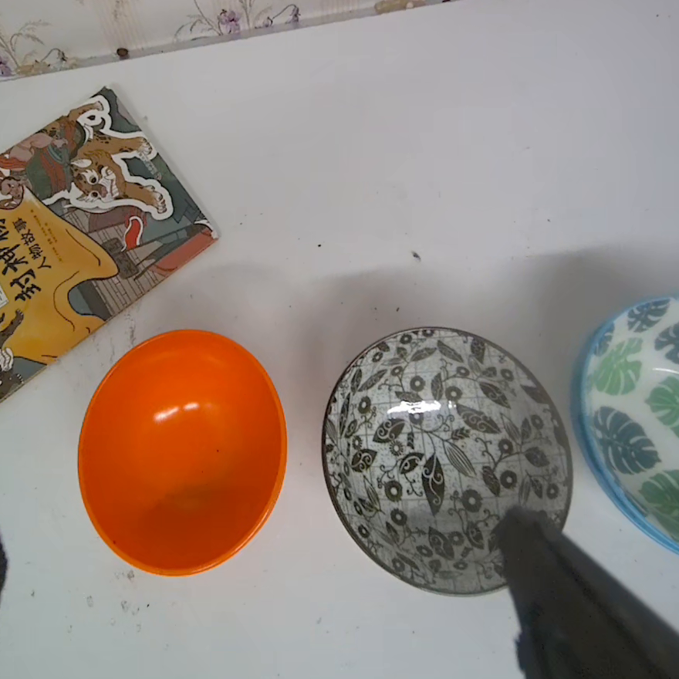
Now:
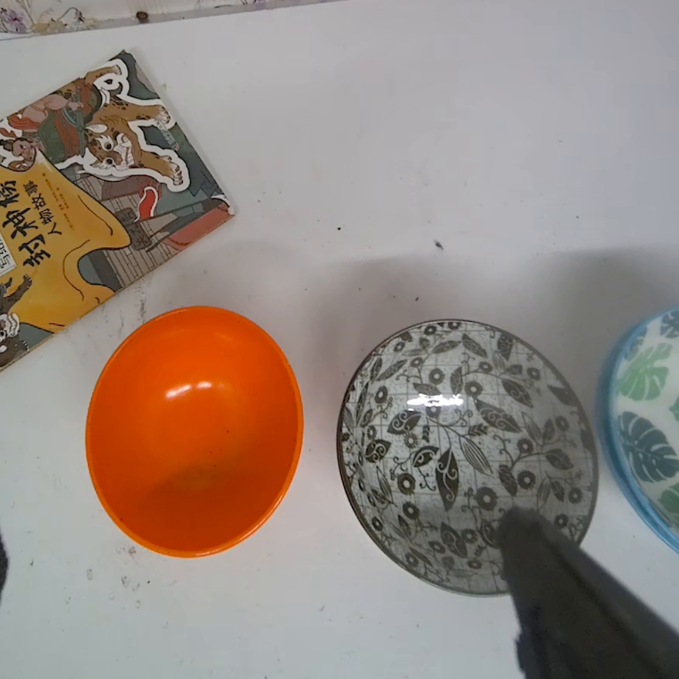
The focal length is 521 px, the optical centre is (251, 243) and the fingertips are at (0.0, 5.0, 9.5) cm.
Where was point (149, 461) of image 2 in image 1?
[140, 485]
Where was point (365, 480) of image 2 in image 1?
[351, 489]
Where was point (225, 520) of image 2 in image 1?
[216, 536]
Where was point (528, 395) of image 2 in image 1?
[504, 396]
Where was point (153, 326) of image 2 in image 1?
[138, 352]
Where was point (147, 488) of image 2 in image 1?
[140, 510]
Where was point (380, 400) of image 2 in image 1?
[364, 411]
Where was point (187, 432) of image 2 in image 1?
[177, 453]
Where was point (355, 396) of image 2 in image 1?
[337, 408]
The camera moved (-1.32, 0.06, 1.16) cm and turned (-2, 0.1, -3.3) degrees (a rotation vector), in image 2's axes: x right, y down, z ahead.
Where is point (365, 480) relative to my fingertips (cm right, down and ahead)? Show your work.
In image 1: (351, 489)
Lens distortion: small
Corrected for the turn = (351, 489) rotated by (2, -0.1, 3.3) degrees = (335, 472)
Parallax in x = 335 − 365 = -30 px
Pixels from centre = 335 − 251 = 84 px
Depth = (focal length × move right − pixels from centre × move ahead) / parallax = (521 × (-1.32) − 84 × 1.16) / (-30) = (-687.72 − 97.44) / (-30) = -785.16 / (-30) = 26.2 cm
Right of the camera ≈ 5.7 cm
Down from the camera ≈ 11.2 cm
From the fingertips = (right, down, depth) − fingertips = (5.7, 11.2, 26.2) − (0.0, 5.0, 9.5) = (5.7, 6.2, 16.7) cm
Between the fingers? no
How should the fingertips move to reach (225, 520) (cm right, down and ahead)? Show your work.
In image 1: (216, 536)
Lens distortion: small
Corrected for the turn = (216, 536) rotated by (2, -0.1, 3.3) degrees = (200, 510)
Parallax in x = 200 − 225 = -25 px
Pixels from centre = 200 − 251 = -51 px
Depth = (focal length × move right − pixels from centre × move ahead) / parallax = (521 × (-1.32) − (-51) × 1.16) / (-25) = (-687.72 − (-59.16)) / (-25) = -628.56 / (-25) = 25.1 cm
Right of the camera ≈ -1.2 cm
Down from the camera ≈ 12.6 cm
From the fingertips = (right, down, depth) − fingertips = (-1.2, 12.6, 25.1) − (0.0, 5.0, 9.5) = (-1.2, 7.6, 15.6) cm
Between the fingers? no
